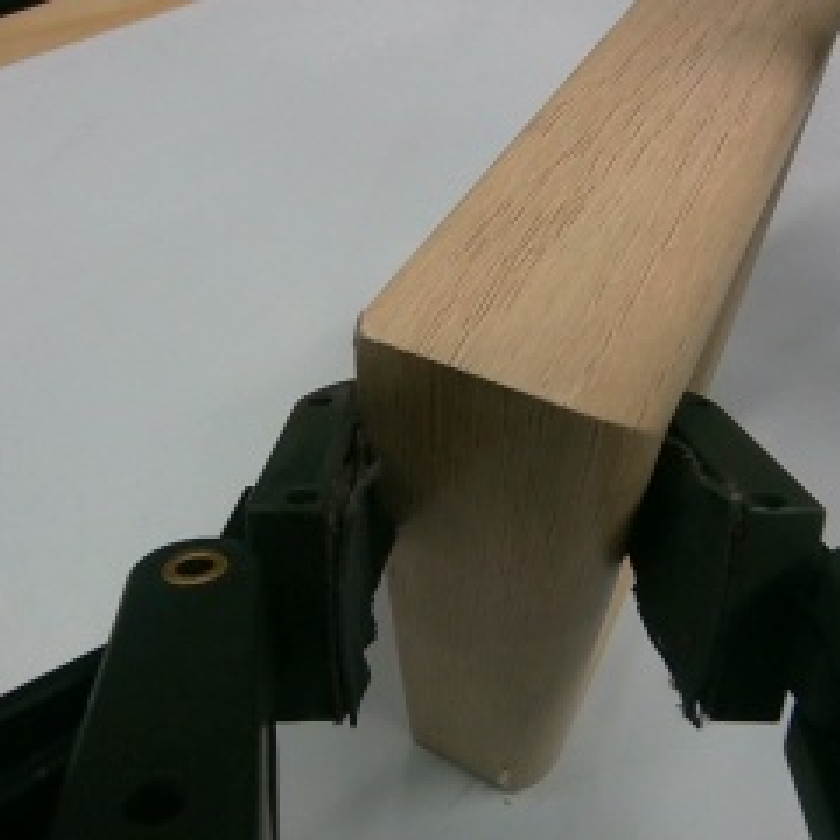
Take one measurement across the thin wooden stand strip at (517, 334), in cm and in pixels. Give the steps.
Actual size ≈ 3.1 cm
Endpoints: (390, 285), (677, 396)
Size in the image = √((677 - 390)² + (396 - 285)²) = 308 px
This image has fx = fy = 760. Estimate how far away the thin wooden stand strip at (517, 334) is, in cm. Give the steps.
Depth = focal length · actual size / size in the image = 760 · 3.1 / 308 = 7.6 cm
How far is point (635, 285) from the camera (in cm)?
8.1
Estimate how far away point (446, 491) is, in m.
0.084
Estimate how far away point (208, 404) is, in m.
0.222
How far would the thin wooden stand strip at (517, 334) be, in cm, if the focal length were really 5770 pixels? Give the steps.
Depth = focal length · actual size / size in the image = 5770 · 3.1 / 308 = 58.1 cm
